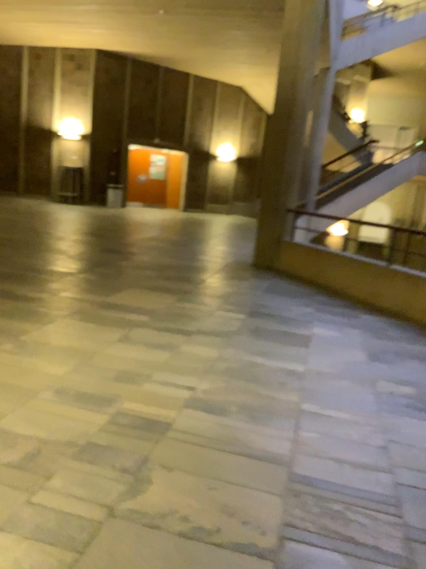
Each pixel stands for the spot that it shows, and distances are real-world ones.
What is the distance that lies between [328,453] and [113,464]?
0.97m

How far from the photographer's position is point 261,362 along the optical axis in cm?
321

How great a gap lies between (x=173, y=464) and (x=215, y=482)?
20 cm

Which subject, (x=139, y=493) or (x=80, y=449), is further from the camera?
(x=80, y=449)

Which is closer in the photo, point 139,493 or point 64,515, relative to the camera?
point 64,515

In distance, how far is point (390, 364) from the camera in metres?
3.45

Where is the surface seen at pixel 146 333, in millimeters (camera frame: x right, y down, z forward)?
(-492, 412, 3572)

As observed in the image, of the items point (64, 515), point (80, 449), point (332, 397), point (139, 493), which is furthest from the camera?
point (332, 397)

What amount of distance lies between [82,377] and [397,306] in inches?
139

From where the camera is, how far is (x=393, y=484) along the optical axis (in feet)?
6.59

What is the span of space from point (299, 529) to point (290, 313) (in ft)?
9.42

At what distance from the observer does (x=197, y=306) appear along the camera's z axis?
14.4 ft

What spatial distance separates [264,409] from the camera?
256 cm

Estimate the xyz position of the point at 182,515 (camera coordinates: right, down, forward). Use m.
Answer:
(-0.11, 0.84, 1.70)

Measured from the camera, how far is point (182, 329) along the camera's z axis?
374 cm

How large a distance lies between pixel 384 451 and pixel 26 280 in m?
3.76

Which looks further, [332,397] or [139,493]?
[332,397]

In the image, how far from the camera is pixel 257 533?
164 centimetres

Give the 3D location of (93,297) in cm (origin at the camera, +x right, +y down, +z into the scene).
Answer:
(-109, 18, 438)

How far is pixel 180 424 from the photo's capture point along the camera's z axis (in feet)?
7.61

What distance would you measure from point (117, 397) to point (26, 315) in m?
1.59

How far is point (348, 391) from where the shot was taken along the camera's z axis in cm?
289

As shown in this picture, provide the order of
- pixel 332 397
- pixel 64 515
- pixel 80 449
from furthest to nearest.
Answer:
pixel 332 397
pixel 80 449
pixel 64 515
